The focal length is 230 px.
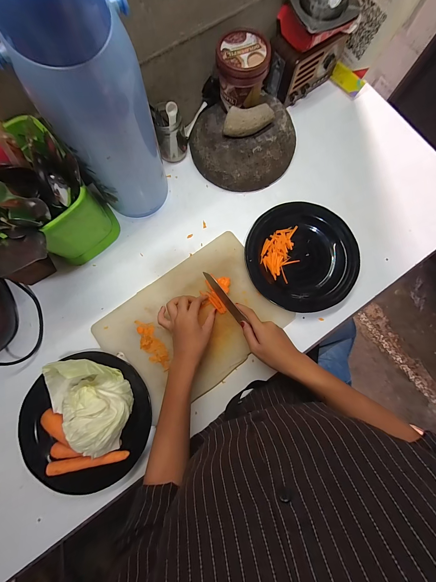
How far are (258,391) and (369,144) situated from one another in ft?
2.057

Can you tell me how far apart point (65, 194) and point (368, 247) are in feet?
1.935

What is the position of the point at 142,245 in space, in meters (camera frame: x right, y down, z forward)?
(-0.164, -0.098, 0.506)

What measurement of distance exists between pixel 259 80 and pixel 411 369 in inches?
62.96

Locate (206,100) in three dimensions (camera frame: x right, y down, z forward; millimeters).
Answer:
(-25, -422, 519)

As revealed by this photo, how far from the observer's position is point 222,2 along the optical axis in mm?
392

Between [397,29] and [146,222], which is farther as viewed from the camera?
[397,29]

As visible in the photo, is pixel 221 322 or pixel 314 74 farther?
pixel 314 74

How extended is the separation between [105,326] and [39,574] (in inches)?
61.34

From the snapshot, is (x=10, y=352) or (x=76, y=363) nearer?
(x=76, y=363)

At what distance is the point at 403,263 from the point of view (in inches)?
19.87

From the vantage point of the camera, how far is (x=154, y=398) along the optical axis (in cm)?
44.3

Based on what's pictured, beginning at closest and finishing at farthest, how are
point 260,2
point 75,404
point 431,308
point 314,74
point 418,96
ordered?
1. point 75,404
2. point 260,2
3. point 314,74
4. point 418,96
5. point 431,308

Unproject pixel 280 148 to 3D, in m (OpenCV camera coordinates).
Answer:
(0.133, -0.303, 0.498)

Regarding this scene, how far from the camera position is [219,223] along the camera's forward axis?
516 mm

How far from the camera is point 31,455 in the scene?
0.416 meters

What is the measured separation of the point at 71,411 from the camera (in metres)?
0.371

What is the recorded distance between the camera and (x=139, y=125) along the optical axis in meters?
0.324

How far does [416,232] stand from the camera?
0.518 meters

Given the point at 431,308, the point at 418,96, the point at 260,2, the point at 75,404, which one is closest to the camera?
the point at 75,404

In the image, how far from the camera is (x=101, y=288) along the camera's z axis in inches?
19.25

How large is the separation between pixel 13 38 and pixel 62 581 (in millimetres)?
2004

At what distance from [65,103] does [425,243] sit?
26.90 inches
